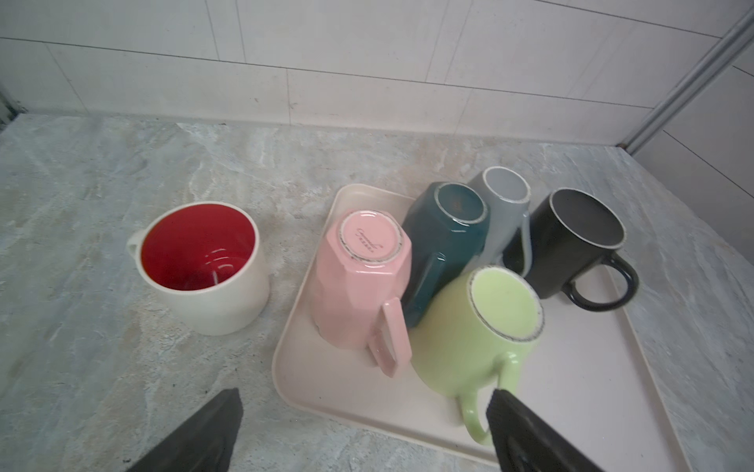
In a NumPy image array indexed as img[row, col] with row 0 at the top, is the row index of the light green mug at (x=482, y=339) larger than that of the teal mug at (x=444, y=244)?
yes

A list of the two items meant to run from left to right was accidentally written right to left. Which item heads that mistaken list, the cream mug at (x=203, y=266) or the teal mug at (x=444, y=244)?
the teal mug

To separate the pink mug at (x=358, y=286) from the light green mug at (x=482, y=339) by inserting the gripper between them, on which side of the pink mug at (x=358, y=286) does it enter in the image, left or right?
right

